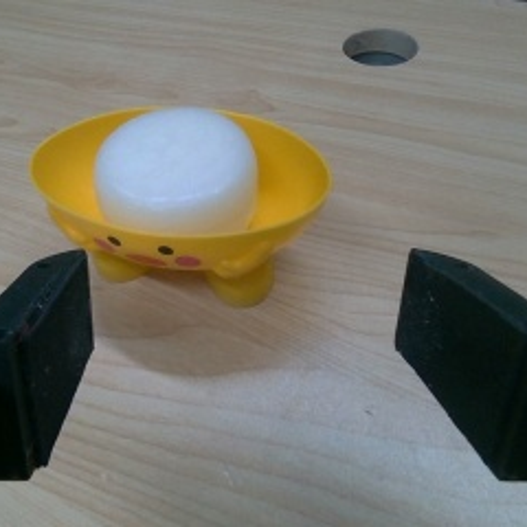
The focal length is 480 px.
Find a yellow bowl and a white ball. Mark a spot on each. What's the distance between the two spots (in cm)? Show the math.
Yellow bowl: at (231, 258), depth ≈ 17.6 cm
White ball: at (176, 178), depth ≈ 17.7 cm
Offset in the image plane ≈ 3.6 cm
Depth offset = 17.7 - 17.6 = 0.1 cm
Total distance = sqrt(offset in the image plane^2 + depth offset^2) = sqrt(3.6^2 + 0.1^2) = 3.6 cm
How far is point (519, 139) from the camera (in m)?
0.260
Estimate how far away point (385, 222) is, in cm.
23.4
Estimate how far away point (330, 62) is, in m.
0.327
